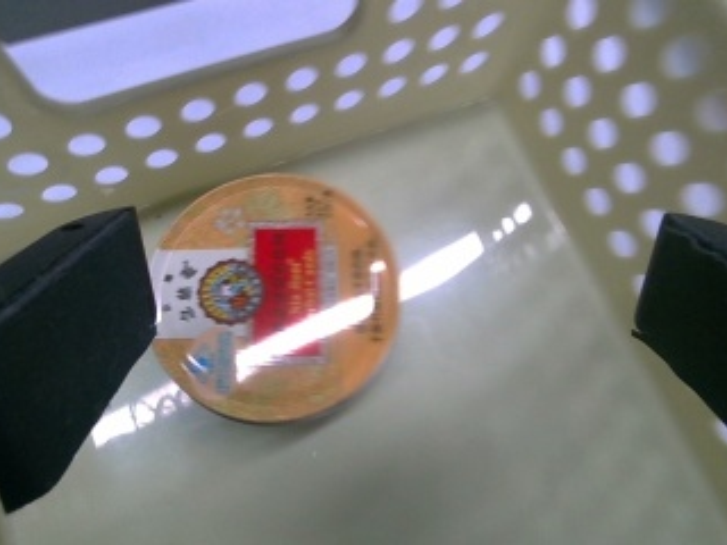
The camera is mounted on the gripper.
true distance the round orange-lidded tin at 278,296 to the pale yellow perforated basket at 607,112: 10.5 centimetres
the pale yellow perforated basket at 607,112 distance to camera: 13.7 centimetres
pixel 407,146 distance to camera: 17.6 centimetres
pixel 96,446 / pixel 241,482 distance: 4.4 centimetres
depth reading for the round orange-lidded tin at 278,296: 13.4 centimetres
